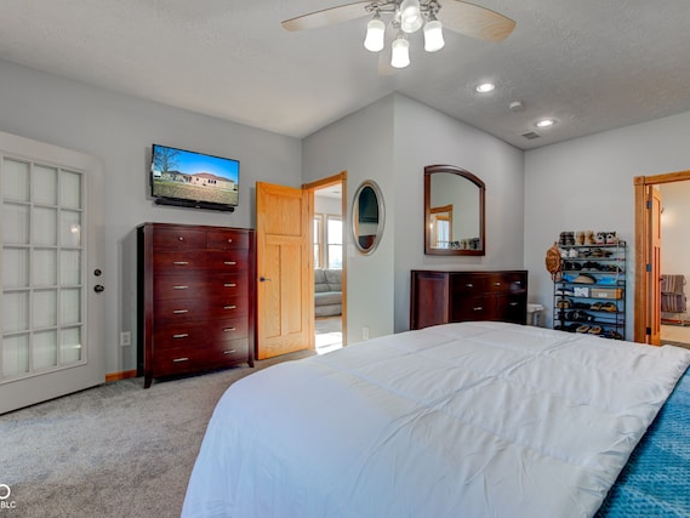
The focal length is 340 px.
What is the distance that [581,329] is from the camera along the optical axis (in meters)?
4.06

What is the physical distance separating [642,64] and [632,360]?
266 cm

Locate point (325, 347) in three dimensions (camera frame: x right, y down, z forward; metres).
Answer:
(-0.24, 1.10, 4.26)

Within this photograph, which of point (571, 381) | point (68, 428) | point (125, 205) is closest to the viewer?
point (571, 381)

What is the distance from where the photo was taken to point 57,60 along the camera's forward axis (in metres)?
2.70

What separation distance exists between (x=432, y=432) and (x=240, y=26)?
8.66ft

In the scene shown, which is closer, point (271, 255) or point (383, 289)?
point (383, 289)

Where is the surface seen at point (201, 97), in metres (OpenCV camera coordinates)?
(-1.38, -1.55, 3.30)

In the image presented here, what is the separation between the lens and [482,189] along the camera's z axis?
13.2 feet

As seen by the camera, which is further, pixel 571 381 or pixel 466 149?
pixel 466 149

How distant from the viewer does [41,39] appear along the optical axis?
2.45m

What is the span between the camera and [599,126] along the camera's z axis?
3847 millimetres

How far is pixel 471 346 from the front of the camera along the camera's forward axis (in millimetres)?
1435

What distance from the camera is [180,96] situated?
327 centimetres

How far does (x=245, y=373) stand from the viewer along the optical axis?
327cm

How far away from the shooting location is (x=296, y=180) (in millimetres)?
4385

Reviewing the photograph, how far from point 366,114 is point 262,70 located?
3.58 ft

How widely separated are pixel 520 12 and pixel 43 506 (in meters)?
3.66

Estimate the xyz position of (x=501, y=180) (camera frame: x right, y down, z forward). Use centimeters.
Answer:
(199, -101, 433)

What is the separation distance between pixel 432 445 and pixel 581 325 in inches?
175

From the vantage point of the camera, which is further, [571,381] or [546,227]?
[546,227]

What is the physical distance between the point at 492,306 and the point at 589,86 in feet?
6.99

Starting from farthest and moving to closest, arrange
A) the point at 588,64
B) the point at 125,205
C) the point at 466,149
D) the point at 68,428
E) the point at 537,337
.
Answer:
1. the point at 466,149
2. the point at 125,205
3. the point at 588,64
4. the point at 68,428
5. the point at 537,337
